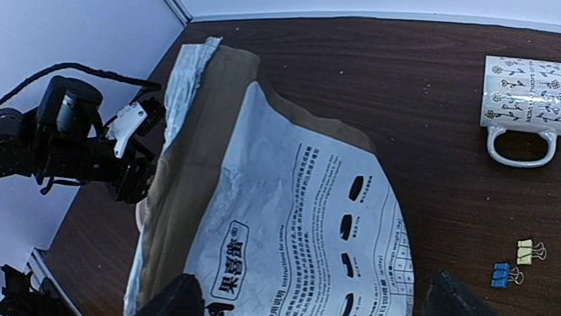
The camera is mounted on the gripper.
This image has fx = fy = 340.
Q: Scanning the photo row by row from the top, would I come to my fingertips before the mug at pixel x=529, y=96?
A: no
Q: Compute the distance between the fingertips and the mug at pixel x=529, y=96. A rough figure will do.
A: 0.34 m
